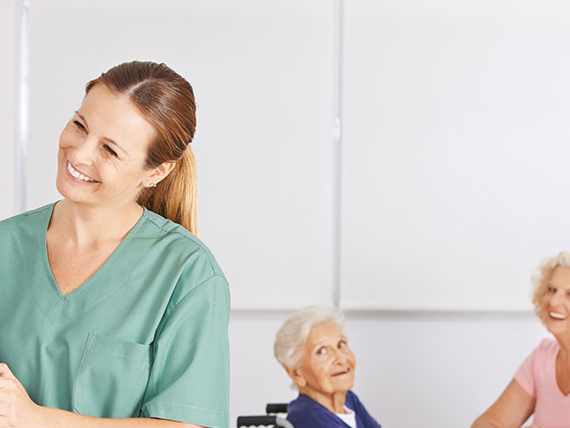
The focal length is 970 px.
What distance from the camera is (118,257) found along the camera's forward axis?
167cm

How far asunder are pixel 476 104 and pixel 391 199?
1.63 feet

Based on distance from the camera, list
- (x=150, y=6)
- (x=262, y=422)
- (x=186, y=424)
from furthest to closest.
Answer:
(x=150, y=6) > (x=262, y=422) > (x=186, y=424)

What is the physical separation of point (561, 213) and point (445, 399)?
2.83ft

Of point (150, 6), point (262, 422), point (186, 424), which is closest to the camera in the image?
point (186, 424)

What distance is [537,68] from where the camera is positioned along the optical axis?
3.93 m

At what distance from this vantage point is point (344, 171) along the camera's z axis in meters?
3.83

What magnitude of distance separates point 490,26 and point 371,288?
112cm

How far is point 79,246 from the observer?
170cm

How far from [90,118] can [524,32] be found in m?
2.67

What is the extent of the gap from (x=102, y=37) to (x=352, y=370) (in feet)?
5.40

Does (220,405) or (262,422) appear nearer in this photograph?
(220,405)

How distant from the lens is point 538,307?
130 inches

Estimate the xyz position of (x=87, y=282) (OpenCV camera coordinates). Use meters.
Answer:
(-0.34, 0.12, 1.65)

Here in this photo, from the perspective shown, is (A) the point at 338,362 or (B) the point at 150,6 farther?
(B) the point at 150,6

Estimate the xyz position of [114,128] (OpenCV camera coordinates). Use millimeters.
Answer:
(-289, -145, 1619)

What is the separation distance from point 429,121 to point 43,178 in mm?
1526

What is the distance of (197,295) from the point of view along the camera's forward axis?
5.32ft

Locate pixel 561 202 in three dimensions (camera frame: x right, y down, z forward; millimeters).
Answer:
(1076, -43, 3959)

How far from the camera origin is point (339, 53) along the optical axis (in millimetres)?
3833

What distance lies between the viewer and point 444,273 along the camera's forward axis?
153 inches

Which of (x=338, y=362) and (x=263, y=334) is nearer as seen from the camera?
(x=338, y=362)

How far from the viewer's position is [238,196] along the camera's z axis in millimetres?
3768
